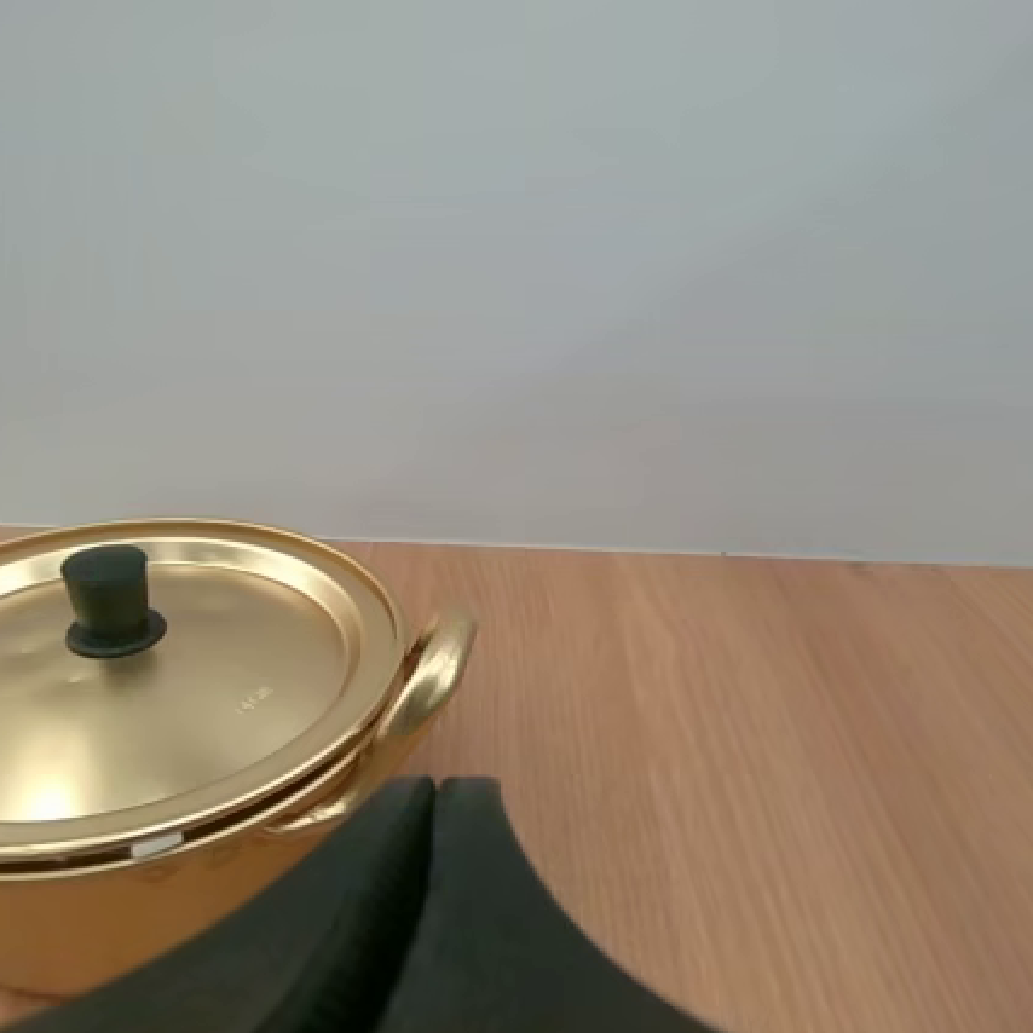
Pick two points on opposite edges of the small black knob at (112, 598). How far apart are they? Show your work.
True size ≈ 3.2 cm
Opposite edges: (109, 545), (117, 656)
Size in the image = √((117 - 109)² + (656 - 545)²) = 111 px
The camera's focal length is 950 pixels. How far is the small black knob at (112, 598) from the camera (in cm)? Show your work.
Depth = focal length × true size / size in the image = 950 × 3.2 / 111 = 27.4 cm
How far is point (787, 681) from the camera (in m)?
0.41
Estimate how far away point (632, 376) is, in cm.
46.3
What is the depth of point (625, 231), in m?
0.43
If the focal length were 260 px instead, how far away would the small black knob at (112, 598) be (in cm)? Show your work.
Depth = focal length × true size / size in the image = 260 × 3.2 / 111 = 7.5 cm
